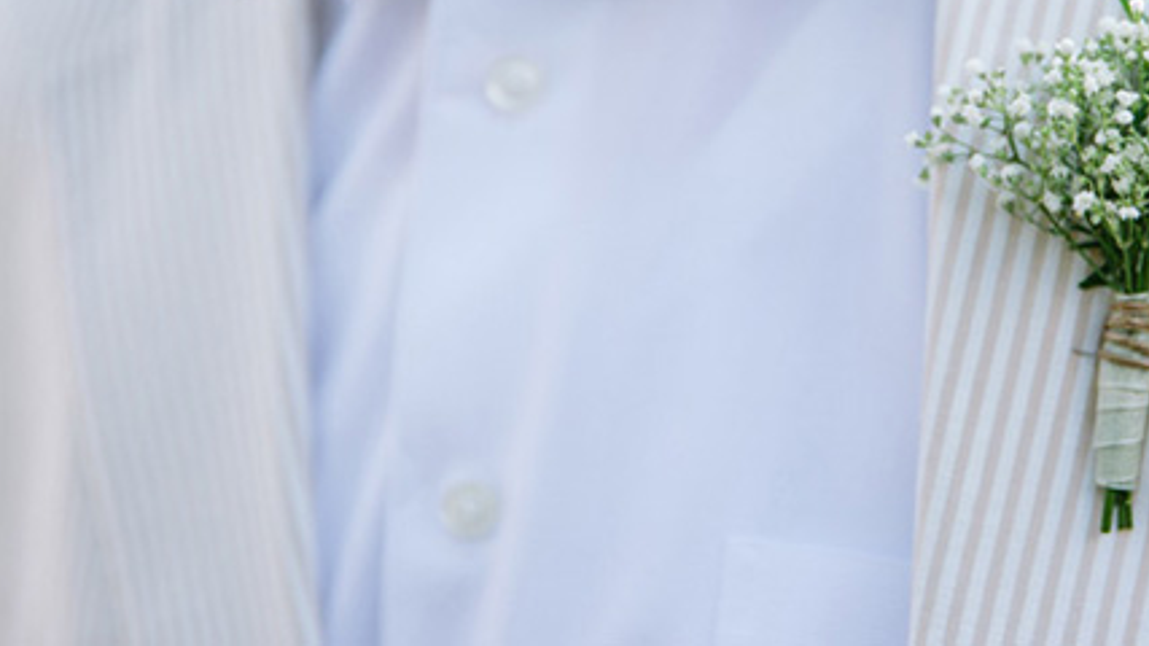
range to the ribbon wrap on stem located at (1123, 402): 50.1 centimetres
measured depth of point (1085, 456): 50.7 centimetres
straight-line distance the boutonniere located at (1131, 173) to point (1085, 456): 5.1 centimetres
